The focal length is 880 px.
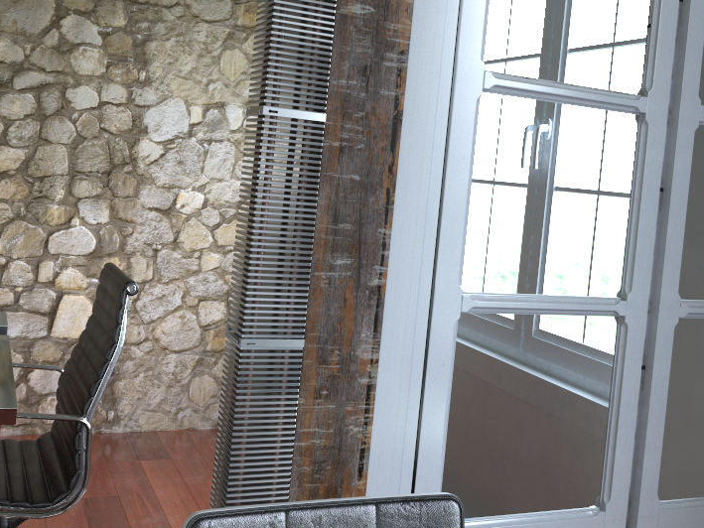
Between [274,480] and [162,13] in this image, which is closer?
[274,480]

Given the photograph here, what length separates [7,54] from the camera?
13.2 ft

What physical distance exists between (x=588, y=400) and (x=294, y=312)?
0.70 m

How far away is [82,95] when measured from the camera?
4.19 meters

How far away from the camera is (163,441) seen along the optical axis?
173 inches

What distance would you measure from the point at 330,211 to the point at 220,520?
56cm

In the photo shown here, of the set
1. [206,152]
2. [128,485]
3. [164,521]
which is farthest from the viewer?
[206,152]

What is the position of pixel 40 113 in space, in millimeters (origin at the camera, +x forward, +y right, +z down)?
(4133, -1455, -705)

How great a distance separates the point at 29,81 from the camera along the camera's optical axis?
161 inches

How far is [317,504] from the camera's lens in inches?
51.4

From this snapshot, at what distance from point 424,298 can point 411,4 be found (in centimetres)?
55

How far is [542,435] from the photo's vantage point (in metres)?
1.83

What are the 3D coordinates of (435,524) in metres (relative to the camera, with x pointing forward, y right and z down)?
(1.36, 0.13, 0.39)

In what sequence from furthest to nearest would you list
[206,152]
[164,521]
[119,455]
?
[206,152] → [119,455] → [164,521]

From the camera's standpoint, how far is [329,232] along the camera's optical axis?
61.6 inches

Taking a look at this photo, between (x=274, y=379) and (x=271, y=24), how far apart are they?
2.00 feet

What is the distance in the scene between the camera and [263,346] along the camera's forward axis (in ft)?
5.04

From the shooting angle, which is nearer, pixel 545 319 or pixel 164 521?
pixel 545 319

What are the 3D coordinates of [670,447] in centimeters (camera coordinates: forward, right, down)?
(197, 71, 41)

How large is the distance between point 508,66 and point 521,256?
38 cm

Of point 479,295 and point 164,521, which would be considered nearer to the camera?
point 479,295

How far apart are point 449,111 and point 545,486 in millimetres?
806

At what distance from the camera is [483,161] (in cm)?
169
